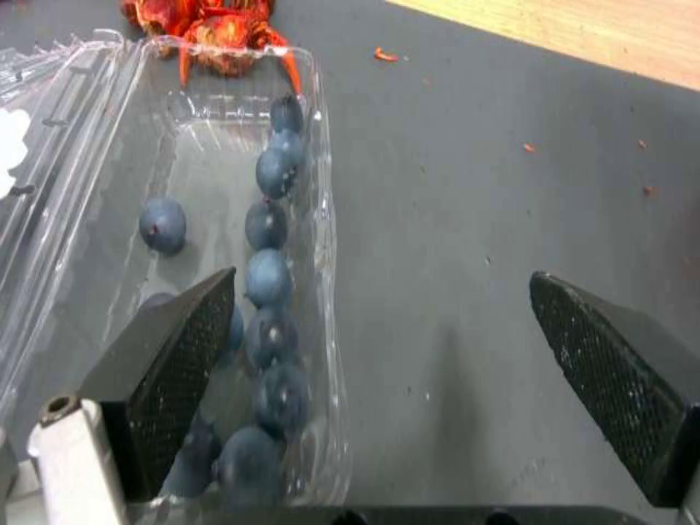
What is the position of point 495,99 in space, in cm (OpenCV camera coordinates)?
(11.2, -9.6, 27.7)

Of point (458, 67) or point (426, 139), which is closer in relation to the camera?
point (426, 139)

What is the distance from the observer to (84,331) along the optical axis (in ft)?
0.513

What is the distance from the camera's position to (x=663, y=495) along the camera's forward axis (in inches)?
2.88

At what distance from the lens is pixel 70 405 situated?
0.213ft

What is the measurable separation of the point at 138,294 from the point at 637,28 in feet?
1.636

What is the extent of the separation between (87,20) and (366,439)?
0.327 metres

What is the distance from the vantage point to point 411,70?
28.9 cm

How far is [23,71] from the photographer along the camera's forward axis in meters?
0.243

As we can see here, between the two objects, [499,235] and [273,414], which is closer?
[273,414]

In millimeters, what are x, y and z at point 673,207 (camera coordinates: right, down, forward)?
(207, -27, 228)

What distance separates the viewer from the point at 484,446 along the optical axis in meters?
0.142

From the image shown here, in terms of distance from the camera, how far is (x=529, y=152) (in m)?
0.246

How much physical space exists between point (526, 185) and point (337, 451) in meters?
0.175

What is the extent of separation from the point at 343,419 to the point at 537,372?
0.089 metres

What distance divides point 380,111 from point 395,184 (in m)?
0.059

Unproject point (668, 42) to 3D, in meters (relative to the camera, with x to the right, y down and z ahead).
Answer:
(0.325, -0.171, 0.364)

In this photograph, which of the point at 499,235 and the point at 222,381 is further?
the point at 499,235

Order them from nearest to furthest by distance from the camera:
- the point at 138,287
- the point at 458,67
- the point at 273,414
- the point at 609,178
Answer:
1. the point at 273,414
2. the point at 138,287
3. the point at 609,178
4. the point at 458,67

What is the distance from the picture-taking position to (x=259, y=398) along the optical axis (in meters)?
0.133

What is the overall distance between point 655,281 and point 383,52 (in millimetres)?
226

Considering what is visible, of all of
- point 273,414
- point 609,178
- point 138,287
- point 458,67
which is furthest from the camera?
point 458,67

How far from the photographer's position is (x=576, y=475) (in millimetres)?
139
